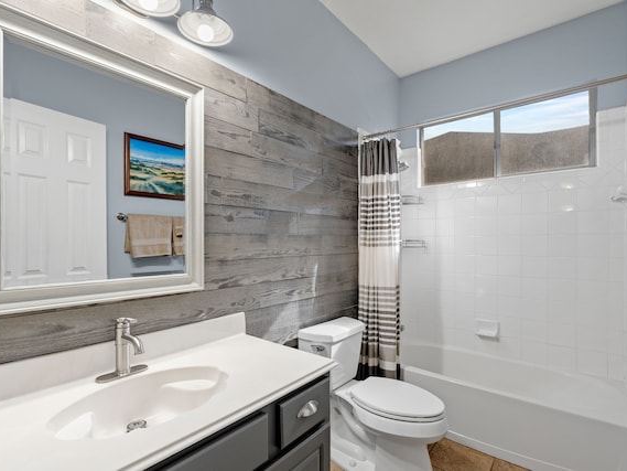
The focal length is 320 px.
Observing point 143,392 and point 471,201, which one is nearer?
point 143,392

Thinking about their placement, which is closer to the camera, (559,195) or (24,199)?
(24,199)

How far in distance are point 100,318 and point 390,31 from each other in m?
2.47

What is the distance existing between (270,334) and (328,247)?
681mm

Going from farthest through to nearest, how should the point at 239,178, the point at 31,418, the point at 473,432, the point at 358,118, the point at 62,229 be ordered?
the point at 358,118 > the point at 473,432 > the point at 239,178 > the point at 62,229 > the point at 31,418

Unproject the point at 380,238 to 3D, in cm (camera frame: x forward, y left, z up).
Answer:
(215, -45, -2)

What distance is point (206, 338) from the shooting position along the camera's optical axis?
1315 millimetres

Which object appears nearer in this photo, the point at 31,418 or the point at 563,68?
the point at 31,418

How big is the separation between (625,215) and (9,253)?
2.95m

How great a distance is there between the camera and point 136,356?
1.11 m

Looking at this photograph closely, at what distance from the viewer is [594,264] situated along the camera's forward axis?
83.2 inches

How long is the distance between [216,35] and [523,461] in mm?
2655

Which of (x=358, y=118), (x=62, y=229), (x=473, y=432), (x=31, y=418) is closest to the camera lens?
(x=31, y=418)

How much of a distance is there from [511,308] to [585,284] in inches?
18.3

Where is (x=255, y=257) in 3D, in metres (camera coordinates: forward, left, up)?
(1.55, 0.29, -0.11)

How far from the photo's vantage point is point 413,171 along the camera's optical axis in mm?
2822

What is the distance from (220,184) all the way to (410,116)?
2162mm

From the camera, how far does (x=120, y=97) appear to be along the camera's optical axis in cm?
110

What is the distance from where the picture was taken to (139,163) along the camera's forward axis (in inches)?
45.1

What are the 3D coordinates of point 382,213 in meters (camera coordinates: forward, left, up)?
(2.14, -0.46, 0.15)

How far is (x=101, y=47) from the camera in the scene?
1026 millimetres

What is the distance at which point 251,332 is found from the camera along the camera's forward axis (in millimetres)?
1530

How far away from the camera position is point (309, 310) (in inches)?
73.7
